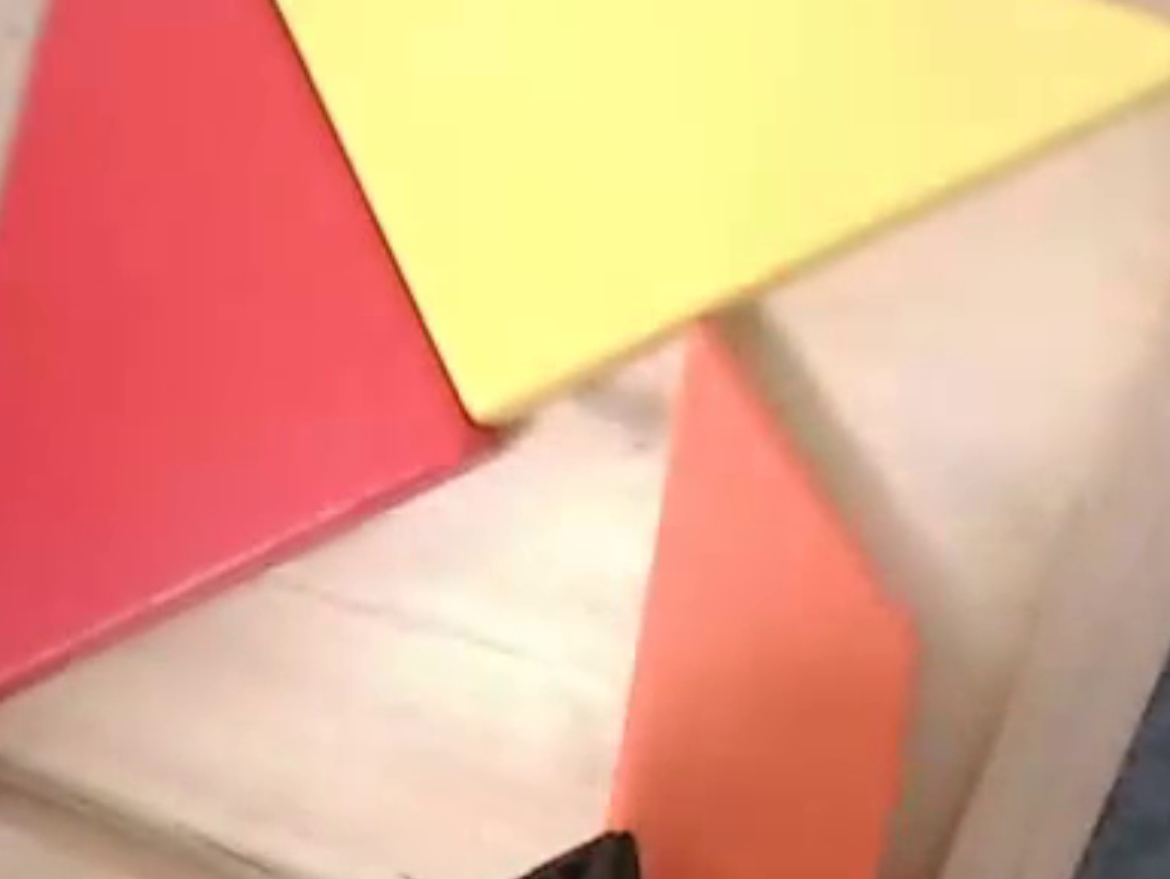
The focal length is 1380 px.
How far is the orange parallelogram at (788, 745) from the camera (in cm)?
13.0
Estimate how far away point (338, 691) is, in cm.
14.3
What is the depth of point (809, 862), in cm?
13.1
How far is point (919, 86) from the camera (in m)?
0.122
